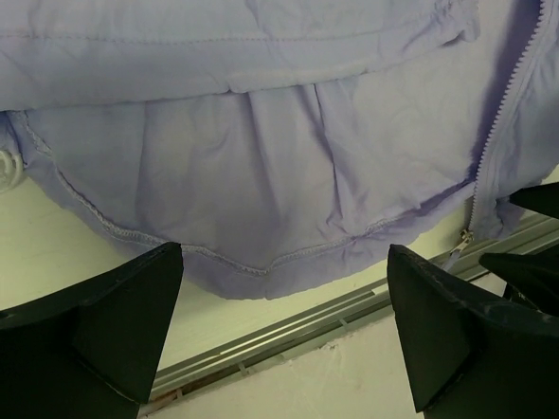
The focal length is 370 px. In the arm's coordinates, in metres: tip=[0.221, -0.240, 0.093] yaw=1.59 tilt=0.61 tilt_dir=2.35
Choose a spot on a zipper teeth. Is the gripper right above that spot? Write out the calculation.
Zipper teeth: at (531, 43)
Going straight down, the gripper lands at: (228, 187)
Error right in the image ≈ 0.209 m
Error up in the image ≈ 0.069 m
Image right, in the arm's axes = (cos(yaw), sin(yaw)) = (cos(1.59), sin(1.59)) = (-0.019, 1.000)
Image up, in the arm's axes = (-sin(yaw), cos(yaw)) = (-1.000, -0.019)
Move = error right × image right + error up × image up = 0.209 × (-0.019, 1.000) + 0.069 × (-1.000, -0.019) = (-0.073, 0.208) m
Goal = tip + move = (0.221, -0.240) + (-0.073, 0.208) = (0.148, -0.032) m
Length of the move = √((-0.073)² + 0.208²) = 0.220 m
Lined up (within 0.02 m)? 0.220 ≥ 0.02, so no
